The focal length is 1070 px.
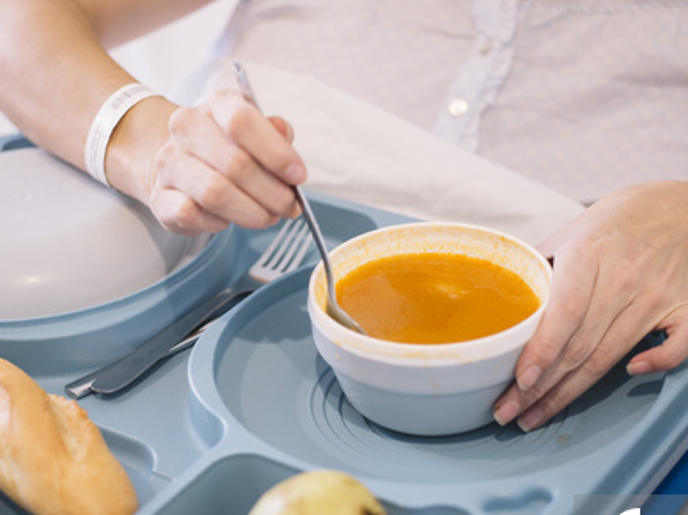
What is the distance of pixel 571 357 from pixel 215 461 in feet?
0.89

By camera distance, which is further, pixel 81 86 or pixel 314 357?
pixel 81 86

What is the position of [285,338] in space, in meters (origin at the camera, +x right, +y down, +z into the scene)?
(-0.05, 0.07, 0.91)

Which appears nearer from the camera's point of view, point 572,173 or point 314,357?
point 314,357

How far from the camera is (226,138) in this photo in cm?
86

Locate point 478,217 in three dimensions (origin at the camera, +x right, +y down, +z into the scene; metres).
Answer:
(0.14, -0.04, 1.12)

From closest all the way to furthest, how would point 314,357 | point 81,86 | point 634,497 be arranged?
1. point 634,497
2. point 314,357
3. point 81,86

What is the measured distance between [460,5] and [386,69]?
4.6 inches

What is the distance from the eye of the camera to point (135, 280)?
0.96 m

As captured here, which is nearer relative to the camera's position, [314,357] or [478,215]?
[314,357]

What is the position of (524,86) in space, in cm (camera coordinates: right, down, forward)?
(20, -19, 121)

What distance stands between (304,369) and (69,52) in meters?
0.47

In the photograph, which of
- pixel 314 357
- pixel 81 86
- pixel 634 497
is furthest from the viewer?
pixel 81 86

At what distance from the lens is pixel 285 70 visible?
122cm

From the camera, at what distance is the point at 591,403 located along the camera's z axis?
2.74 feet

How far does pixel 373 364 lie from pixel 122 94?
46 centimetres

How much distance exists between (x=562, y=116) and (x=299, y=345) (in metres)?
0.47

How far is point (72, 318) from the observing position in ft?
2.95

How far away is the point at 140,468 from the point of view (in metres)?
0.79

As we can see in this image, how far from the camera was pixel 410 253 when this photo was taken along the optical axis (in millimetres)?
875

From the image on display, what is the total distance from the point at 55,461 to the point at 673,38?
0.82 m

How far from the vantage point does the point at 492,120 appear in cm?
121

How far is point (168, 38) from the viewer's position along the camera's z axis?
5.73ft
